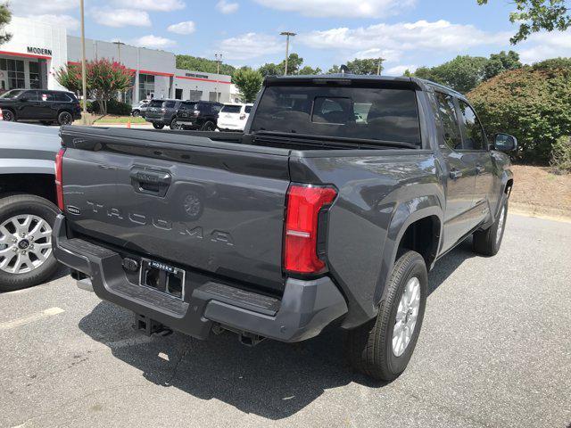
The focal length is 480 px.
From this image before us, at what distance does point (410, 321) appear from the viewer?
3260mm

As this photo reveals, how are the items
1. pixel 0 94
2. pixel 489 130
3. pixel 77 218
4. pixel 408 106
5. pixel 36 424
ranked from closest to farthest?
1. pixel 36 424
2. pixel 77 218
3. pixel 408 106
4. pixel 489 130
5. pixel 0 94

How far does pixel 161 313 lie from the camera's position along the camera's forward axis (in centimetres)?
254

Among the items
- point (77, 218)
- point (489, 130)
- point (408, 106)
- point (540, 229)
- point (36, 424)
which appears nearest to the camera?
point (36, 424)

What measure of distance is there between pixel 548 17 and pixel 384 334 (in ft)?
39.2

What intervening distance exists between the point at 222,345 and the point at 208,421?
892 millimetres

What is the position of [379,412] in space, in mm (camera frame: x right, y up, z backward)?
(557, -1175, -2818)

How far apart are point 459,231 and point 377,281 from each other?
2.02m

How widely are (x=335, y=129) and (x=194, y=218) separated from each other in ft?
6.41

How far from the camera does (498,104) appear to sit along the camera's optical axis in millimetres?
13133

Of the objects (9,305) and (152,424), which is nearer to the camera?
(152,424)

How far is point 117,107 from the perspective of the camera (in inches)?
1556

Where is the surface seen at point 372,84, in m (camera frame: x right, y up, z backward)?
(0.70, 1.05, -3.84)

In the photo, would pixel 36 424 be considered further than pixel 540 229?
No

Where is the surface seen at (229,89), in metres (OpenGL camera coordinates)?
(-9.09, 20.29, -77.62)

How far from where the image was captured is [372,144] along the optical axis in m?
3.83

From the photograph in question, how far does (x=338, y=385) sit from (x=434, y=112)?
223 centimetres

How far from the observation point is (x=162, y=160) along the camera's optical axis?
2570 mm

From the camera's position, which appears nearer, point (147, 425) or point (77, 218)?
point (147, 425)

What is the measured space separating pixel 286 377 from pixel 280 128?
7.24 ft

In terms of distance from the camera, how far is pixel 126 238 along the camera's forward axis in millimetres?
2816

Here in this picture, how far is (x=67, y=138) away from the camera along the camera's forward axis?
9.99 ft

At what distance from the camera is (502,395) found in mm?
3084
